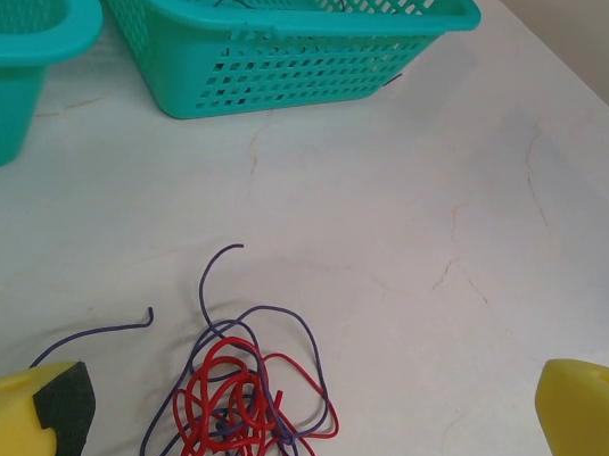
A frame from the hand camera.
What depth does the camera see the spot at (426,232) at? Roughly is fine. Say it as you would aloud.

Three hundred twenty-nine millimetres

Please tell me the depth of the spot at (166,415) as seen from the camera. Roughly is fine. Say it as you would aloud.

Two hundred two millimetres

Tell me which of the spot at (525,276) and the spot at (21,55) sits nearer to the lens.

The spot at (21,55)

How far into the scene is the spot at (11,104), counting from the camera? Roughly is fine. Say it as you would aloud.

One hundred ninety millimetres

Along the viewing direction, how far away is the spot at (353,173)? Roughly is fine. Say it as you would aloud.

Three hundred thirty-six millimetres

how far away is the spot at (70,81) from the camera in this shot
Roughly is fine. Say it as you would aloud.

Two hundred eighty-six millimetres

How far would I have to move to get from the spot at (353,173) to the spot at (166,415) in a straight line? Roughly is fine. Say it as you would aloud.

Two hundred eight millimetres

